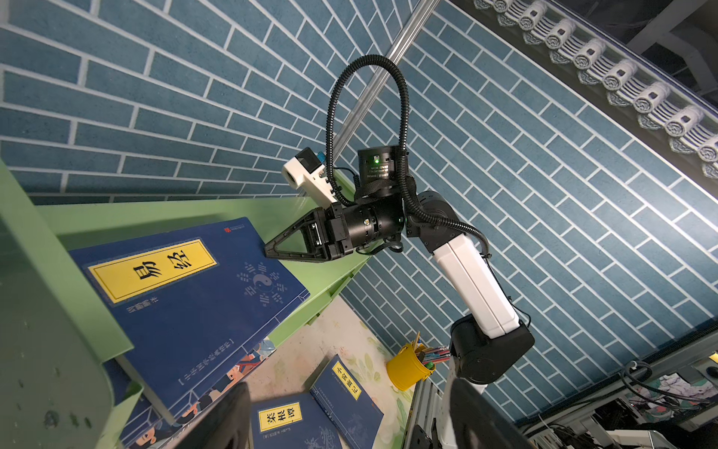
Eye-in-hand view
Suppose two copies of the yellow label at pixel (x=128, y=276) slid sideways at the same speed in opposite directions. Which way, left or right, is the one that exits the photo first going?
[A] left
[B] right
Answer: [A] left
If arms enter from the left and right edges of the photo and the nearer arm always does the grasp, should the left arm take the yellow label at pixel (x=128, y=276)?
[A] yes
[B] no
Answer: [A] yes
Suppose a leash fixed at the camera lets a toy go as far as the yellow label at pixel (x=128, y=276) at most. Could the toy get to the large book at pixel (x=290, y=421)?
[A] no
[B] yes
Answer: [A] no
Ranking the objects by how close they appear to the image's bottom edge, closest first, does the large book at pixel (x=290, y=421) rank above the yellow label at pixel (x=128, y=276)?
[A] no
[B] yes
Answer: [B] yes
